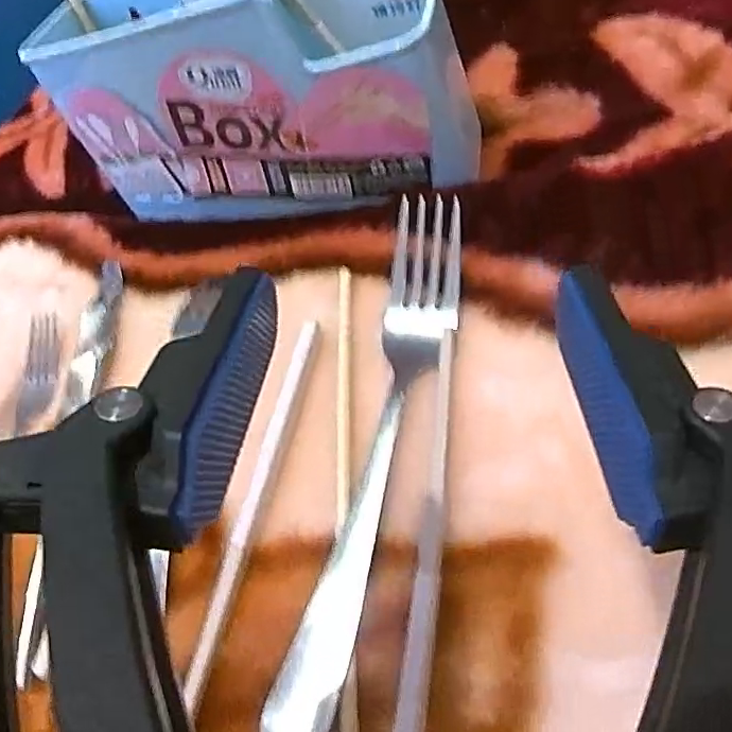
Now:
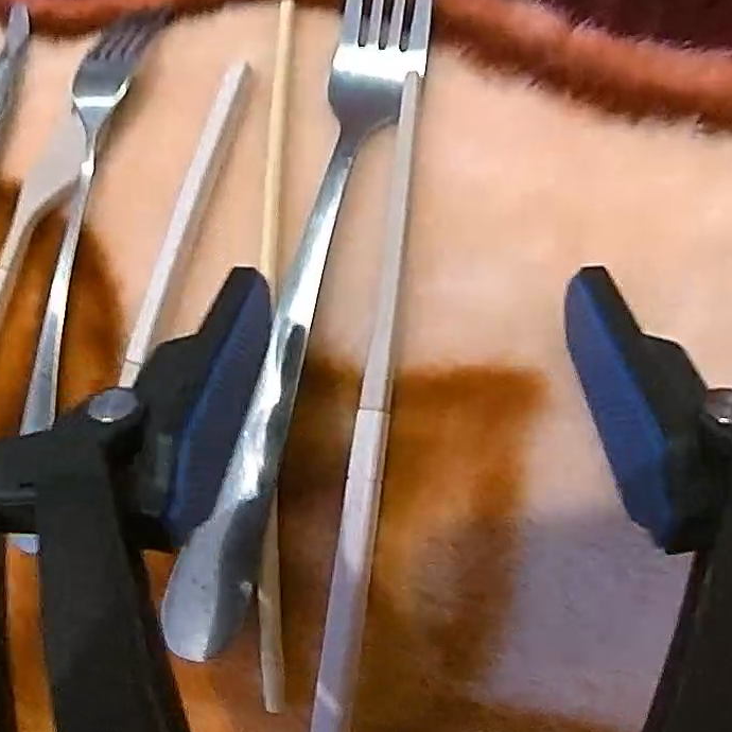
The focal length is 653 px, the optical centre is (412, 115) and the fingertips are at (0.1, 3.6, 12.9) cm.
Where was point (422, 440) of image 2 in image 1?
[465, 593]
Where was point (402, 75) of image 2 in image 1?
[440, 332]
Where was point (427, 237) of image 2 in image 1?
[464, 448]
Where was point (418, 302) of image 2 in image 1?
[459, 496]
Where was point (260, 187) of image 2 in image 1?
[333, 422]
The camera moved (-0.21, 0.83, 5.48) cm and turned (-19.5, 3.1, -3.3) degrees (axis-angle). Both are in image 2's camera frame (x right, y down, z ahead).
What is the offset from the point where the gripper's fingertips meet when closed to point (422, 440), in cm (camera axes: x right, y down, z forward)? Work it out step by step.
Same point in image 1: (465, 593)
Lens distortion: too large to triangulate
Depth by eye ≈ 12.3 cm
Right of the camera ≈ 0.2 cm
Down from the camera ≈ 6.7 cm
Offset = (right, down, depth) - fingertips = (0.2, 6.7, 12.3) - (0.1, 3.6, 12.9) = (0.1, 3.1, -0.6) cm
Would the fingertips close on that exact spot? no
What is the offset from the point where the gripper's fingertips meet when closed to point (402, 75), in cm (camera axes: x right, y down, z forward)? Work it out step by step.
Same point in image 1: (440, 332)
Lens distortion: too large to triangulate
Depth by eye ≈ 17.3 cm
Right of the camera = (x - centre x) * depth / focal length = (402 - 412) * 17.3 / 653 = -0.3 cm
Down from the camera = (y - centre y) * depth / focal length = (75 - 115) * 17.3 / 653 = -1.1 cm
Offset = (right, down, depth) - fingertips = (-0.3, -1.1, 17.3) - (0.1, 3.6, 12.9) = (-0.4, -4.7, 4.4) cm
Would the fingertips close on that exact spot? no
